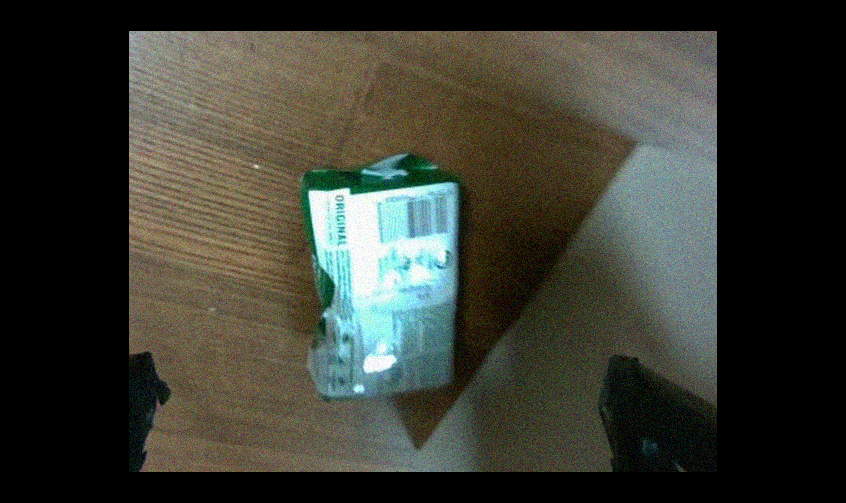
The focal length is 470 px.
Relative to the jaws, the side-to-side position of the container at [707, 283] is 4.2 inches to the right.
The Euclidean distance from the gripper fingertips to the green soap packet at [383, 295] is 2.9 inches.
